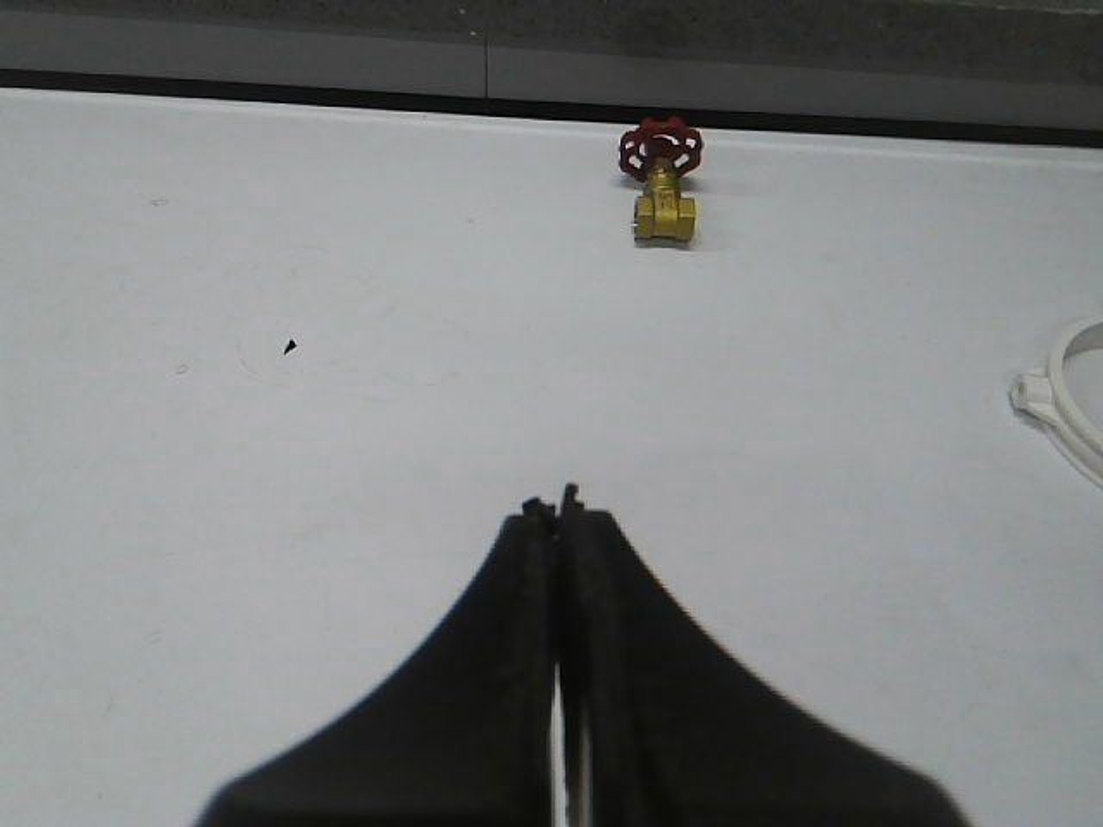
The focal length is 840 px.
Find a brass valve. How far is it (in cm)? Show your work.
Location: (660, 150)
Edges: (661, 121), (661, 236)
Apparent size = 236 − 121 = 115 px
Physical size ≈ 7.0 cm
Depth = focal length × physical size ÷ apparent size = 840 × 7.0 ÷ 115 = 51.1 cm
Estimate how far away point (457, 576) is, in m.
0.35
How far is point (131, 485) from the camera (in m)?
0.37
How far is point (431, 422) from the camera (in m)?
0.40
